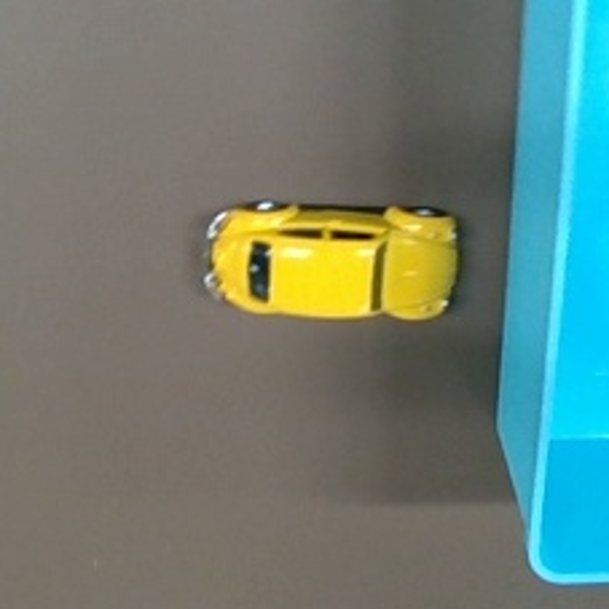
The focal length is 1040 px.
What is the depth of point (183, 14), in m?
0.428
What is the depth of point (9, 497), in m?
0.501
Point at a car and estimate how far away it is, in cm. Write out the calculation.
Position in the image: (331, 264)
Edge pixels: (208, 258), (457, 267)
Size in pixels = √((457 - 208)² + (267 - 258)²) = 249 px
Actual size ≈ 10.8 cm
Depth = focal length × actual size / size in pixels = 1040 × 10.8 / 249 = 45.1 cm
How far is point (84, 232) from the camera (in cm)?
45.8
